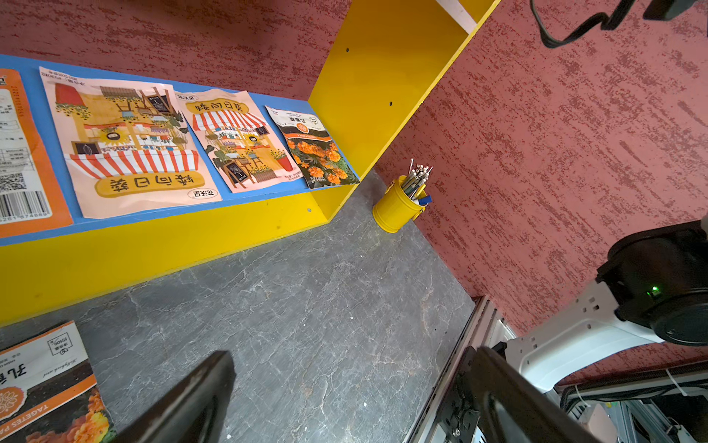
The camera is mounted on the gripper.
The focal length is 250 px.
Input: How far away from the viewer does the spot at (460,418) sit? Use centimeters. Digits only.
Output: 45
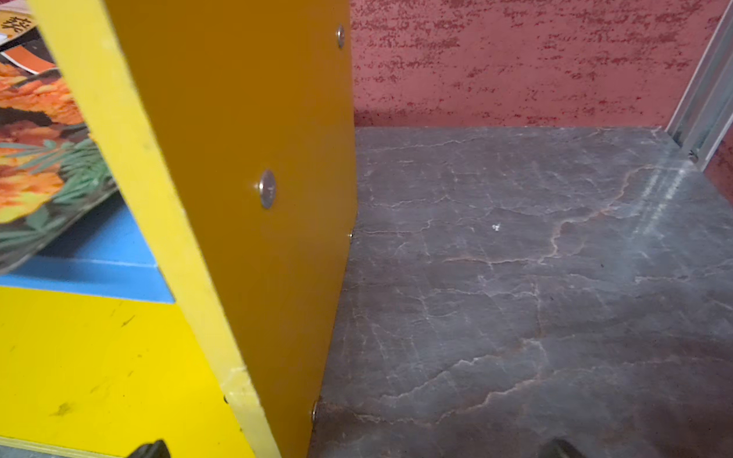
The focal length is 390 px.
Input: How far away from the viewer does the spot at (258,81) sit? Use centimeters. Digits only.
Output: 10
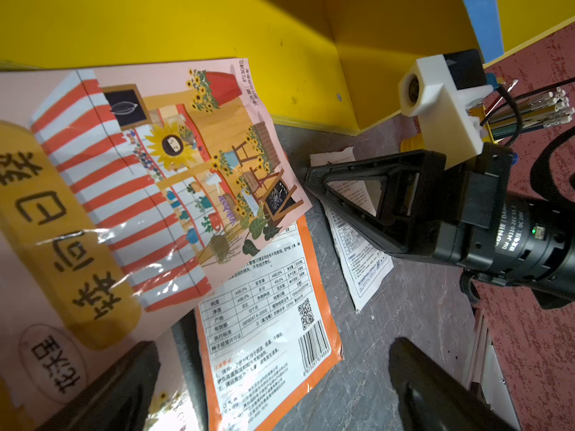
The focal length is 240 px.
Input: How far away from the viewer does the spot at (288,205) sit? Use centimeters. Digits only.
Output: 18
